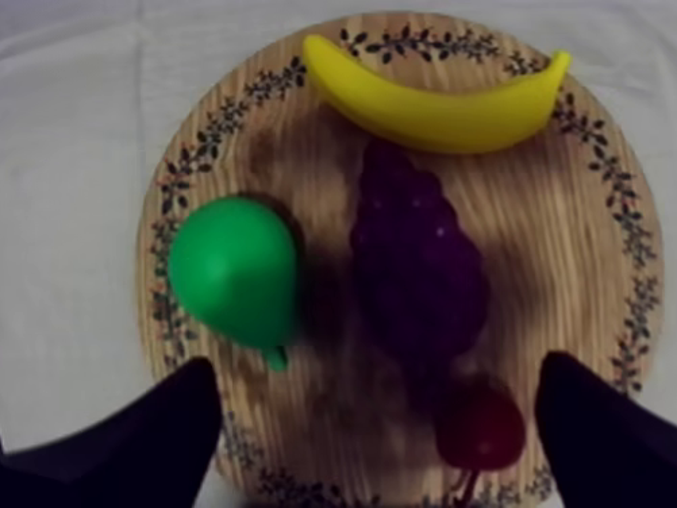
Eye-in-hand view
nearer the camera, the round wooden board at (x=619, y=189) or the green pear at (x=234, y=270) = the green pear
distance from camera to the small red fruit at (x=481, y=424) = 23.9 cm
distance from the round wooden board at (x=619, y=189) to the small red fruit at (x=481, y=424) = 15.5 cm
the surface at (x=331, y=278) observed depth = 28.4 cm
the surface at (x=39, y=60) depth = 29.8 cm
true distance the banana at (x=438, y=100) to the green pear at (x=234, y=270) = 12.9 cm
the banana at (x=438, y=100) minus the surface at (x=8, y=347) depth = -4.1 cm
